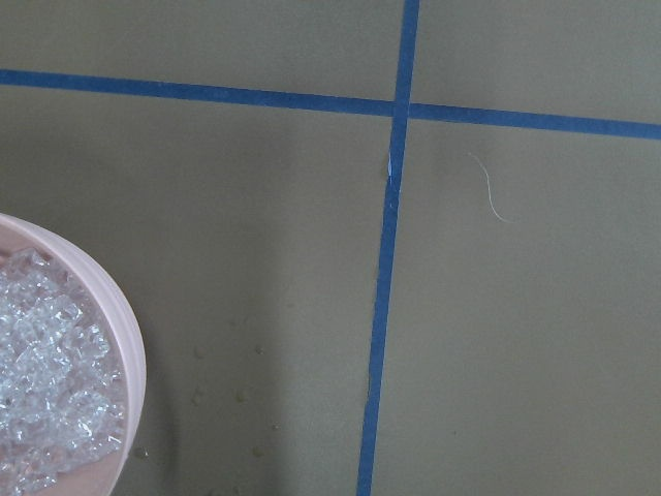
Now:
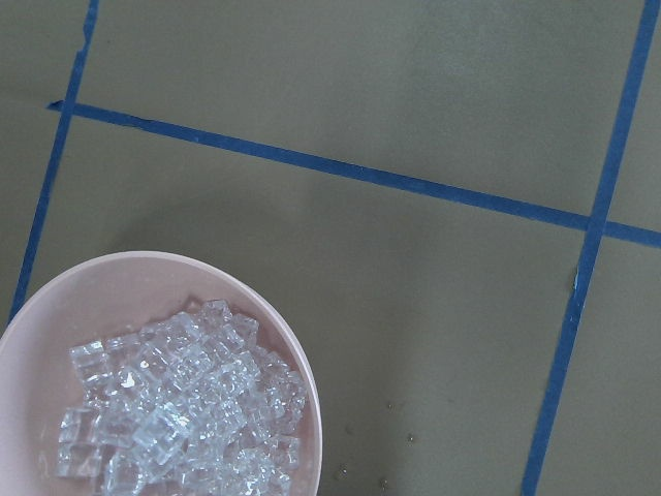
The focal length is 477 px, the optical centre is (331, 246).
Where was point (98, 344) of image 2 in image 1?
out of view
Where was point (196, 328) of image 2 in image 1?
[4, 281]
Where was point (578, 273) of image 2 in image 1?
[391, 159]
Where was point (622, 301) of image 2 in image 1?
[434, 179]
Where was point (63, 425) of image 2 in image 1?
out of view
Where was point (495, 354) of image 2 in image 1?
[325, 253]
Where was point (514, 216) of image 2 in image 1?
[322, 112]
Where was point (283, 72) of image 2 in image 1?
out of view
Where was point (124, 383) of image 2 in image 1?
out of view
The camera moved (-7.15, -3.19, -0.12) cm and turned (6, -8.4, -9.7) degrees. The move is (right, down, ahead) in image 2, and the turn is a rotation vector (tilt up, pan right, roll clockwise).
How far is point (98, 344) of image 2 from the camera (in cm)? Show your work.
Match in image 1: out of view, so can't triangulate
Depth by eye ≈ 32.8 cm
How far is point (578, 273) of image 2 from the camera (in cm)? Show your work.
Match in image 1: (391, 159)
Lens distortion: small
Without the rotation = (391, 159) rotated by (-6, 8.4, 9.7) degrees = (472, 225)
Parallax in x = 472 − 578 = -106 px
Pixels from centre = 472 − 331 = 141 px
Depth = (focal length × move right − pixels from centre × move ahead) ÷ parallax = (477 × (-7.15) − 141 × (-0.12)) ÷ (-106) = (-3410.55 − (-16.92)) ÷ (-106) = -3393.63 ÷ (-106) = 32.0 cm
